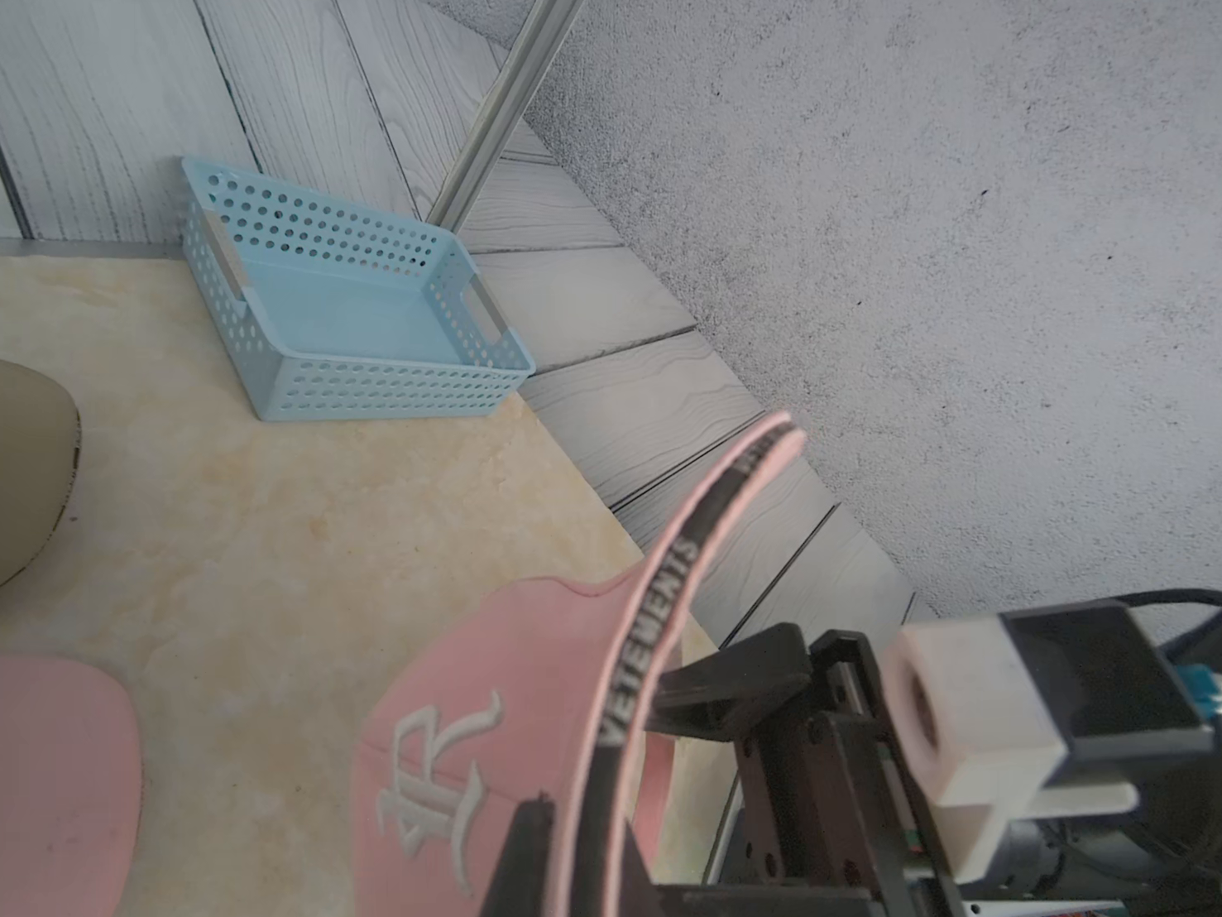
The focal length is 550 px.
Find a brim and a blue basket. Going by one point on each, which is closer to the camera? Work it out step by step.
Brim: at (16, 739), depth: about 26.8 cm
Blue basket: at (359, 322), depth: about 58.6 cm
Comparison: 26.8 < 58.6
Closer: brim
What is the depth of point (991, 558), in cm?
57.9
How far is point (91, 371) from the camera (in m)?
0.389
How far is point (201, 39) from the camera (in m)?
0.404
